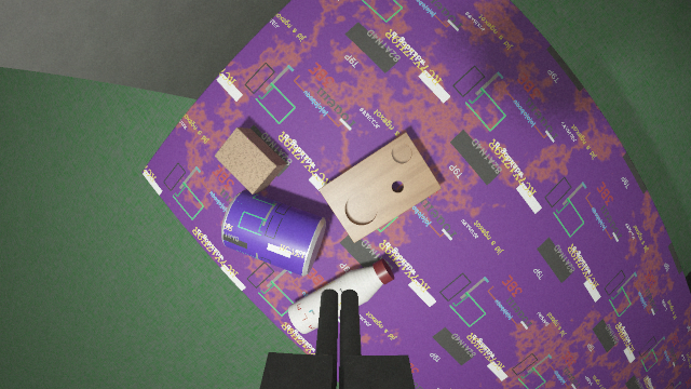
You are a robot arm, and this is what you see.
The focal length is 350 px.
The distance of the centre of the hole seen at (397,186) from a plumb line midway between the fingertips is 1.2 inches.
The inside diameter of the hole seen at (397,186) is 0.6 inches.
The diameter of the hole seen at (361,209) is 1.5 inches.
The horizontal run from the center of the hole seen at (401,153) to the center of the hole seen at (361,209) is 3.2 inches.
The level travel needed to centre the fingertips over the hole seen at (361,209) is 0.8 inches.
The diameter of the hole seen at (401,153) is 0.9 inches.
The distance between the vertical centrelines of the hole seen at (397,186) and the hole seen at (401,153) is 1.5 inches.
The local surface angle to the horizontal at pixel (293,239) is 20°.
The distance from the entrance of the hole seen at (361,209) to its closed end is 0.4 inches.
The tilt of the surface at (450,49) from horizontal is 0°.
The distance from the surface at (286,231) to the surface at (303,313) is 4.6 inches.
